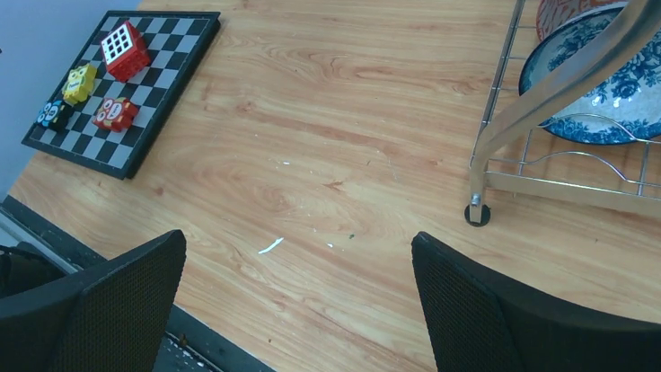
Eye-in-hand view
The blue-white bowl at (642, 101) sits 0.328 metres from the gripper's fingertips.
